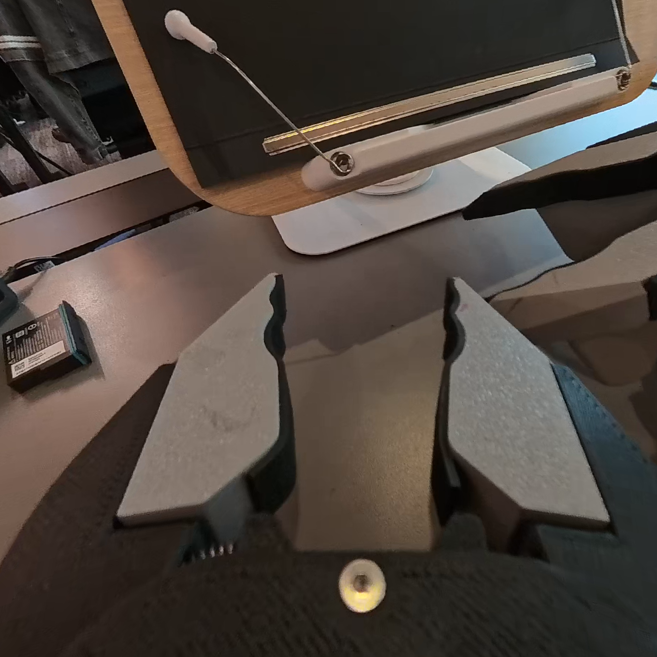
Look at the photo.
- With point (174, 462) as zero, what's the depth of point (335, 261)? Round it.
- 21 centimeters.
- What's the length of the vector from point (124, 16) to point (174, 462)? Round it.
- 19 centimeters.
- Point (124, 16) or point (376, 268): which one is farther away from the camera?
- Point (376, 268).
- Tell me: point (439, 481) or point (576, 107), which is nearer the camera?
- Point (439, 481).
